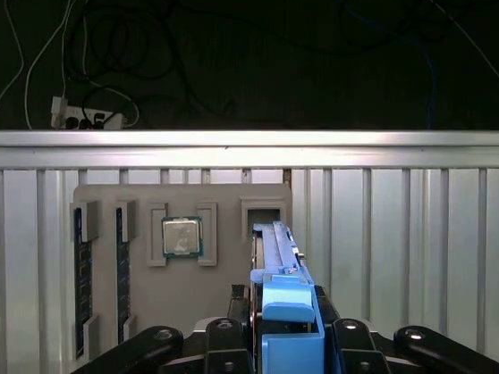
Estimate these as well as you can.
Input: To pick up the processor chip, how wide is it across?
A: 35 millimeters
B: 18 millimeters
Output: A
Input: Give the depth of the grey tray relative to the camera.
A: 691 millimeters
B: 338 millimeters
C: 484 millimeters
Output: B
